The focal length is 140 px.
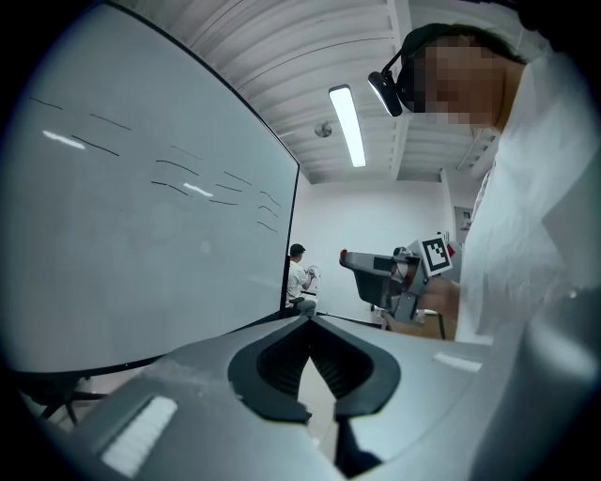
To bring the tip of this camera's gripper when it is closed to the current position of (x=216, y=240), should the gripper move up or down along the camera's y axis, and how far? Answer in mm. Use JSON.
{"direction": "up", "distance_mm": 59}

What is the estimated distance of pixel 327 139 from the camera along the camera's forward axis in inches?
75.07

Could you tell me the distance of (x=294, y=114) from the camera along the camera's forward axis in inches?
59.12

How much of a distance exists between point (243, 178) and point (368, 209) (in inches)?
96.73

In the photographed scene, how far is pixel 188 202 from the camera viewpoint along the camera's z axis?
31.2cm

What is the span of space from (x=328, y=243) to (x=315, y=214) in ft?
2.13

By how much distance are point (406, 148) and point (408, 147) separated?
0.04 metres

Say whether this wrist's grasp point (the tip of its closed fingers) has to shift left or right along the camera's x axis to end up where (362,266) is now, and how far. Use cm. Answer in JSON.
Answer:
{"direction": "right", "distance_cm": 9.1}

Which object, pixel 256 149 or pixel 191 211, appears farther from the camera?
pixel 256 149

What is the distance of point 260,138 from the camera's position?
520mm

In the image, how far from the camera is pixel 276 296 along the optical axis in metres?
0.71

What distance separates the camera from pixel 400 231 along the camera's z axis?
7.114 ft

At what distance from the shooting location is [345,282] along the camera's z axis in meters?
2.37

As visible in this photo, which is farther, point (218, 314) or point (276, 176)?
point (276, 176)

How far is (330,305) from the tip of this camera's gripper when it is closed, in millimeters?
2562

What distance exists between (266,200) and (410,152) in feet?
8.56

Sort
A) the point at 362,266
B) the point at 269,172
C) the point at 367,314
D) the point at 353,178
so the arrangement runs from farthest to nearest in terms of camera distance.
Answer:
the point at 353,178 → the point at 367,314 → the point at 269,172 → the point at 362,266

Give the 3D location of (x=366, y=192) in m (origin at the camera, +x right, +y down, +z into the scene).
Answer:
(1.232, -0.959, 2.511)

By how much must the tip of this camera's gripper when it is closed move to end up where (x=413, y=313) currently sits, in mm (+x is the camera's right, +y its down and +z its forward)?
(181, 69, 80)

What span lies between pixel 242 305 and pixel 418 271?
22.18 inches

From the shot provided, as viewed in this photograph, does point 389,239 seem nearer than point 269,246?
No

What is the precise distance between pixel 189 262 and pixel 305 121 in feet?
7.14

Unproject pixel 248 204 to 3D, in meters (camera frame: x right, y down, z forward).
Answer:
(-0.206, -0.143, 0.509)

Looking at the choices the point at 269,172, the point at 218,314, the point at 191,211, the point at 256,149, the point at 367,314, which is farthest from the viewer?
the point at 367,314

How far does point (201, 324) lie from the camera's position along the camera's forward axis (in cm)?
34.5

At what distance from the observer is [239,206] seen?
476 millimetres

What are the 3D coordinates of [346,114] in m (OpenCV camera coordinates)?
(0.429, -1.239, 1.063)
